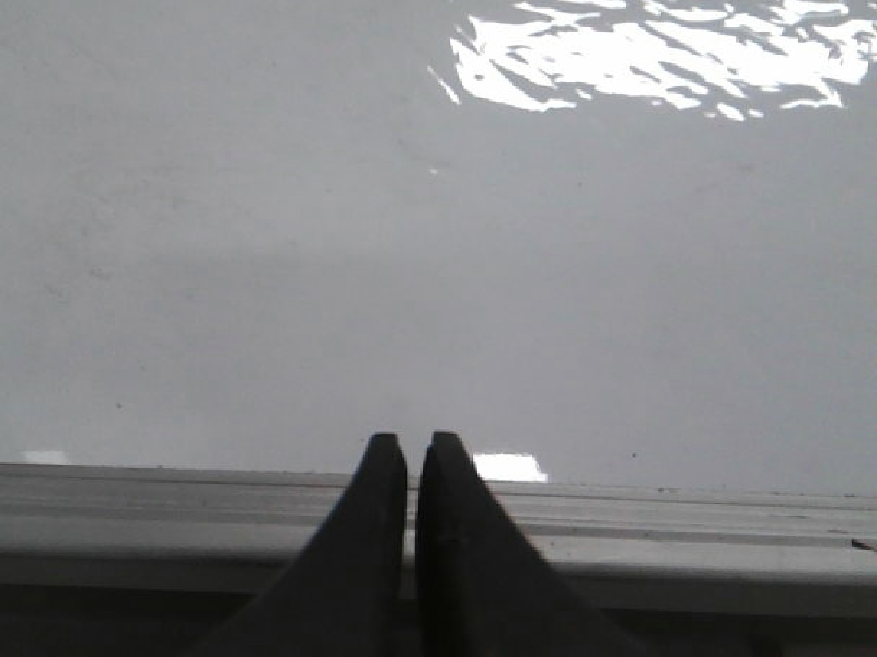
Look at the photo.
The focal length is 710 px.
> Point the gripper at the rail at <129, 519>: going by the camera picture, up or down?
down
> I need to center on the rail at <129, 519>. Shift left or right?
left
